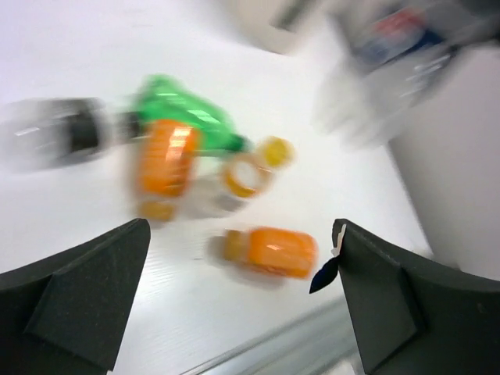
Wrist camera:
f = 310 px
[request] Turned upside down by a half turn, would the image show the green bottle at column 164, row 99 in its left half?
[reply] no
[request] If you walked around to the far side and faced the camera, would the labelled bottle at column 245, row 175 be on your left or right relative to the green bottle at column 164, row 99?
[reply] left
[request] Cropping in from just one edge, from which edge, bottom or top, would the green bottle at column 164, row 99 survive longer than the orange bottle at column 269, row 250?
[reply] bottom
